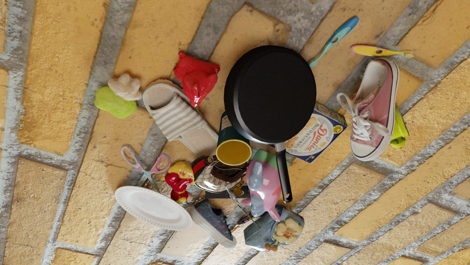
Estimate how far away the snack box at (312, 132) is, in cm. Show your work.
Opposite edges: (334, 110), (298, 158)
Actual span across the line of sight ≈ 14.5 cm
Apparent span = √((334 - 298)² + (158 - 110)²) = 60 px
Focal length ≈ 340 px
Distance = focal length × actual span / apparent span = 340 × 14.5 / 60 = 82.2 cm
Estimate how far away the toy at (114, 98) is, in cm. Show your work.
Opposite edges: (129, 74), (110, 113)
Actual span across the line of sight ≈ 9.5 cm
Apparent span = √((129 - 110)² + (113 - 74)²) = 43 px
Distance = focal length × actual span / apparent span = 340 × 9.5 / 43 = 75.1 cm
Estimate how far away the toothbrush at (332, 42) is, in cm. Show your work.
Opposite edges: (308, 65), (357, 16)
Actual span across the line of sight ≈ 14.0 cm
Apparent span = √((357 - 308)² + (65 - 16)²) = 69 px
Distance = focal length × actual span / apparent span = 340 × 14.0 / 69 = 69.0 cm
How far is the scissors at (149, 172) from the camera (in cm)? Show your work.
Opposite edges: (120, 150), (170, 165)
Actual span across the line of sight ≈ 13.9 cm
Apparent span = √((170 - 120)² + (165 - 150)²) = 52 px
Distance = focal length × actual span / apparent span = 340 × 13.9 / 52 = 90.9 cm
